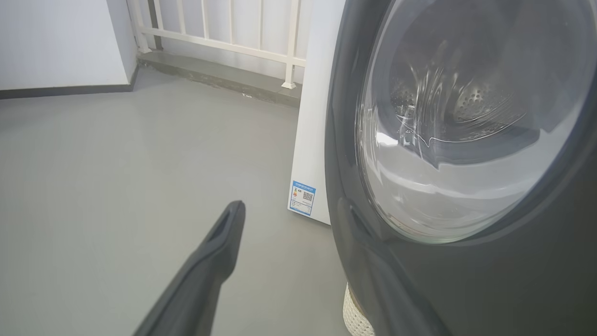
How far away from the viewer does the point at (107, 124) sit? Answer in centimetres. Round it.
Depth: 94 centimetres.

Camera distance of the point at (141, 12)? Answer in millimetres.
Its depth is about 1341 millimetres.

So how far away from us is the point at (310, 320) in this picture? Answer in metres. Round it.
Roughly 0.47 metres from the viewpoint.

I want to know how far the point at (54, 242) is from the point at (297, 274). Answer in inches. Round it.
About 22 inches.

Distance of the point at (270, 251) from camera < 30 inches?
yes

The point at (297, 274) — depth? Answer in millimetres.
I'd estimate 547 millimetres.

